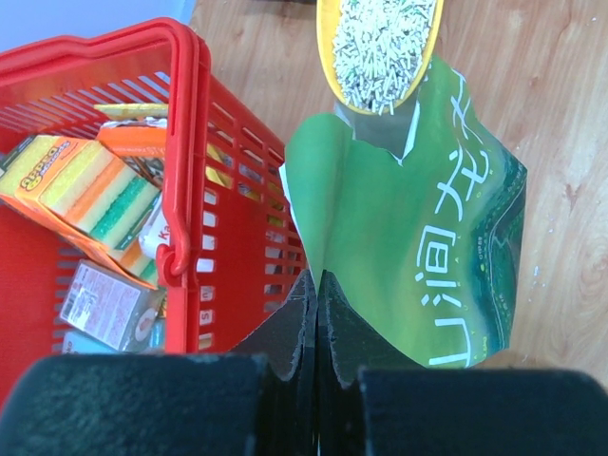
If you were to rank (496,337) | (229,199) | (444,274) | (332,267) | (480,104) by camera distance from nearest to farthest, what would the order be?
(332,267)
(444,274)
(496,337)
(229,199)
(480,104)

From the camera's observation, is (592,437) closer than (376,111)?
Yes

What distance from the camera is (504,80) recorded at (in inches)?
15.23

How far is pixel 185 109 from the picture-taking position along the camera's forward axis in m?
0.24

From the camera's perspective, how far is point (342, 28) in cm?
20.8

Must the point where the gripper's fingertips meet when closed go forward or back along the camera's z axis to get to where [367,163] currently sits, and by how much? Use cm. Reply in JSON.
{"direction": "forward", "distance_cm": 2.1}

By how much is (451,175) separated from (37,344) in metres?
0.46

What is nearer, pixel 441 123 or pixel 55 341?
pixel 441 123

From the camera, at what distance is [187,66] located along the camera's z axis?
24.1 cm

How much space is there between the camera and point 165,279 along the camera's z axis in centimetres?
22.2

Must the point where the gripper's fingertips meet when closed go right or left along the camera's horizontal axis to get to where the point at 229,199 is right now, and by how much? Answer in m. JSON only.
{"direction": "left", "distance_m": 0.058}

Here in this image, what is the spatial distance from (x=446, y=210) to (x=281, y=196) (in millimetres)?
202

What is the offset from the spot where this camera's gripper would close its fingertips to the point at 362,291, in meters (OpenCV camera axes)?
(0.019, 0.007, 0.017)

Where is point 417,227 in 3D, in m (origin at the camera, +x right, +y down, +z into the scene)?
(0.056, 0.000, 0.199)

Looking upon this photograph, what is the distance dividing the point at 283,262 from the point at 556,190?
258mm

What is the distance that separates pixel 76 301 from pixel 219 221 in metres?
0.27

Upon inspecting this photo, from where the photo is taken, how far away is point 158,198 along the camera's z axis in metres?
0.39

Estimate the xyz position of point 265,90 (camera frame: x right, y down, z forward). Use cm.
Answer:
(-4.6, -16.8, 50.5)

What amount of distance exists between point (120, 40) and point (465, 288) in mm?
261

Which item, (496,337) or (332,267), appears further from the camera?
(496,337)

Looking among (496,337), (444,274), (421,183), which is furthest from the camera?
(496,337)

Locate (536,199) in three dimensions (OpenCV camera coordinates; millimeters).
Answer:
(213, -27, 366)

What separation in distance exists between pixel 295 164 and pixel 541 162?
0.32 meters

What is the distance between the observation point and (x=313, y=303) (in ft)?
0.36

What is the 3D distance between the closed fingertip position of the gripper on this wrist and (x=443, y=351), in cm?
10.0

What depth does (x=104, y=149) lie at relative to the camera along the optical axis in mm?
374

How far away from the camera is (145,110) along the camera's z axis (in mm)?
336
